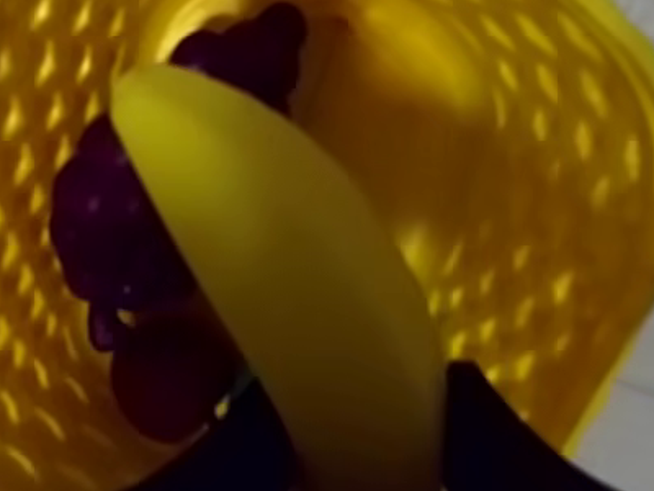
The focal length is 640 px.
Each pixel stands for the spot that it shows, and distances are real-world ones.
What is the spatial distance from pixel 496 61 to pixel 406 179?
0.183 ft

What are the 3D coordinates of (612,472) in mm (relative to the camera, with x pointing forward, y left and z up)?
(302, -152, -124)

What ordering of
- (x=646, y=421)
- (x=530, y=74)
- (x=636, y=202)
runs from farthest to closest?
(x=646, y=421) > (x=530, y=74) > (x=636, y=202)

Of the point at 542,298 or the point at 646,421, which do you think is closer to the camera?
the point at 542,298

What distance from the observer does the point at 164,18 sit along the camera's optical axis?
18.3 cm

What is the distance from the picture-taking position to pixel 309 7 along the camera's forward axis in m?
0.197

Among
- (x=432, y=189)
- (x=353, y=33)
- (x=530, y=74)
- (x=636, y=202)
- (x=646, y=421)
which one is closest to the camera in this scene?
(x=636, y=202)

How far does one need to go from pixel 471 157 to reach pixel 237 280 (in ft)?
0.483

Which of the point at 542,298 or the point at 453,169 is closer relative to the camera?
the point at 542,298

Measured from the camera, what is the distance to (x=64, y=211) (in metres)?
0.169

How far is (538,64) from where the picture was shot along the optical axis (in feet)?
0.567

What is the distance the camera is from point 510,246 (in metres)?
0.207

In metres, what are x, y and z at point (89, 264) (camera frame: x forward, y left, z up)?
(0.172, 0.068, -0.005)

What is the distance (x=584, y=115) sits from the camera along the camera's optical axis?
16.7cm

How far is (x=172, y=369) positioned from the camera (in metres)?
0.215

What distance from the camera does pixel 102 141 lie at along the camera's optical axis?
168 millimetres

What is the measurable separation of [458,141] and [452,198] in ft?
0.070

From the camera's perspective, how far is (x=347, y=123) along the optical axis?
0.220 metres

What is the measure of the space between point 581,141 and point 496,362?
0.078m

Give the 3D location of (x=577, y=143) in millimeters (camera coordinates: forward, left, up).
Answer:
(175, -73, 30)

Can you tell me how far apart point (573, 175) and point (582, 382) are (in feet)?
0.202

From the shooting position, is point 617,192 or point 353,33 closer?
point 617,192

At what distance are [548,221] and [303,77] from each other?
0.094 metres
